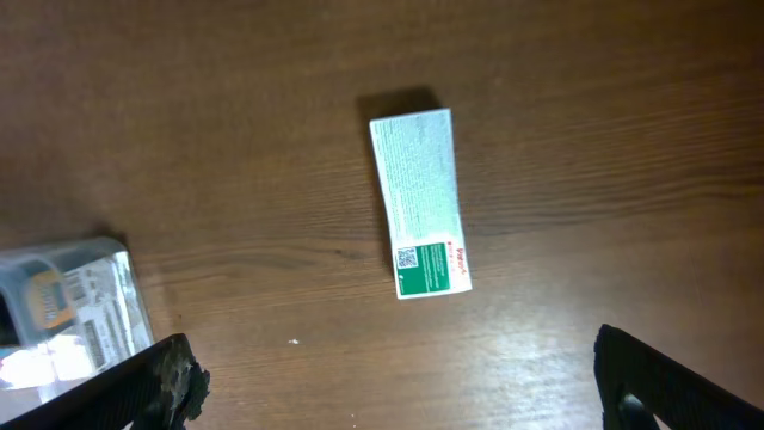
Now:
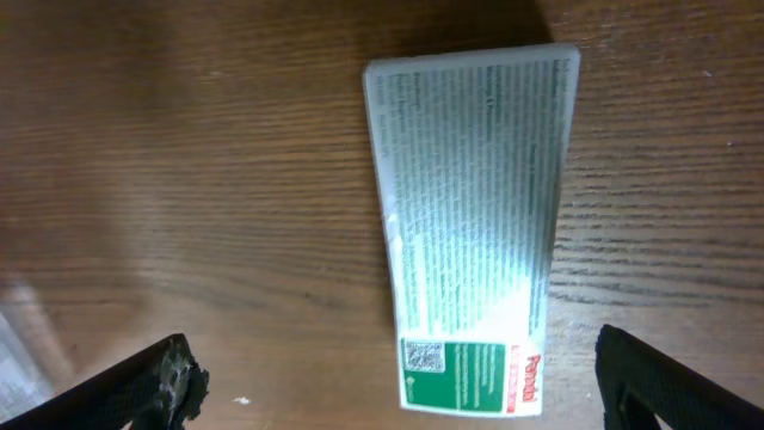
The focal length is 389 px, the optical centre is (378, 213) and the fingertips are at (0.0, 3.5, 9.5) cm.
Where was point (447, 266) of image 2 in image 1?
[411, 202]
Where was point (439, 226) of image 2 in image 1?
[406, 183]
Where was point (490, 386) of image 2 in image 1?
[441, 271]
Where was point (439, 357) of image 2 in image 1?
[414, 257]
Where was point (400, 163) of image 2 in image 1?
[386, 157]
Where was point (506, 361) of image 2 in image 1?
[446, 253]
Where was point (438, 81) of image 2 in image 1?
[398, 123]
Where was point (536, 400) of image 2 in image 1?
[466, 279]
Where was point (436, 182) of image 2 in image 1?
[402, 164]
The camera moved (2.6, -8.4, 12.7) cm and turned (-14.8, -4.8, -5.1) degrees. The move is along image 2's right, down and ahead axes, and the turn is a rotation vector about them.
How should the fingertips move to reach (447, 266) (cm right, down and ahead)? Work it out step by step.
Same point in image 1: (411, 202)
Lens distortion: small
Corrected for the turn = (411, 202) rotated by (14.8, 4.8, 5.1) degrees = (452, 102)
Parallax in y = 102 − 266 = -164 px
Pixels from centre = 102 − 213 = -111 px
Depth = (focal length × move down − pixels from centre × move ahead) / parallax = (389 × (-8.4) − (-111) × 12.7) / (-164) = (-3267.6 − (-1409.7)) / (-164) = -1857.9 / (-164) = 11.3 cm
Right of the camera = (x − centre x) × depth / focal length = (447 − 378) × 11.3 / 389 = 2.0 cm
Down from the camera = (y − centre y) × depth / focal length = (266 − 213) × 11.3 / 389 = 1.5 cm
Offset = (right, down, depth) − fingertips = (2.0, 1.5, 11.3) − (0.0, 3.5, 9.5) = (2.0, -2.0, 1.8) cm
If I closed now, would that point be between the fingertips? no
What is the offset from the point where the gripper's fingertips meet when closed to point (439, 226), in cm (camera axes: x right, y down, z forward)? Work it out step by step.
Same point in image 1: (406, 183)
Lens distortion: small
Corrected for the turn = (406, 183) rotated by (14.8, 4.8, 5.1) degrees = (449, 81)
Parallax in y = 81 − 226 = -145 px
Pixels from centre = 81 − 213 = -132 px
Depth = (focal length × move down − pixels from centre × move ahead) / parallax = (389 × (-8.4) − (-132) × 12.7) / (-145) = (-3267.6 − (-1676.4)) / (-145) = -1591.2 / (-145) = 11.0 cm
Right of the camera = (x − centre x) × depth / focal length = (439 − 378) × 11.0 / 389 = 1.7 cm
Down from the camera = (y − centre y) × depth / focal length = (226 − 213) × 11.0 / 389 = 0.4 cm
Offset = (right, down, depth) − fingertips = (1.7, 0.4, 11.0) − (0.0, 3.5, 9.5) = (1.7, -3.1, 1.5) cm
If I closed now, would that point be between the fingertips? no
